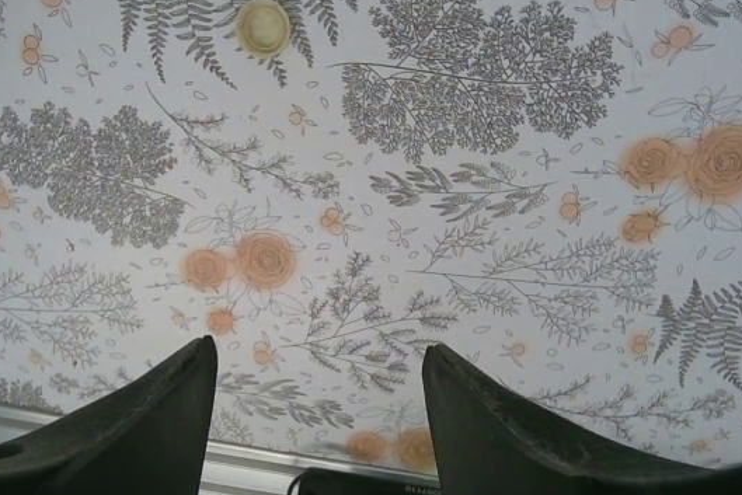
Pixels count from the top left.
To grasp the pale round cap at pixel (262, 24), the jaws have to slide left.
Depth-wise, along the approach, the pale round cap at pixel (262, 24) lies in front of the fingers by 23.1 centimetres.
